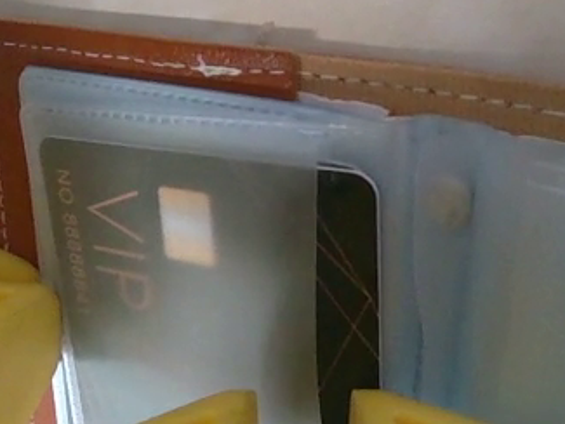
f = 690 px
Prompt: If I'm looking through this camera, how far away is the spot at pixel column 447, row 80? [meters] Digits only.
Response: 0.079

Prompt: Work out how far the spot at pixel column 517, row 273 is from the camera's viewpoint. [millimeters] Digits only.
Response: 82

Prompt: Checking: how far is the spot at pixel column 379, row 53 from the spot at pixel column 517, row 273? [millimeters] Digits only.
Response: 31

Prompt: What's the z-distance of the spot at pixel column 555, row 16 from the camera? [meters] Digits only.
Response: 0.073

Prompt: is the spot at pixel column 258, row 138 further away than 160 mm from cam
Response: No.

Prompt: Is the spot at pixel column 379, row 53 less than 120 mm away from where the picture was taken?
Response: Yes.

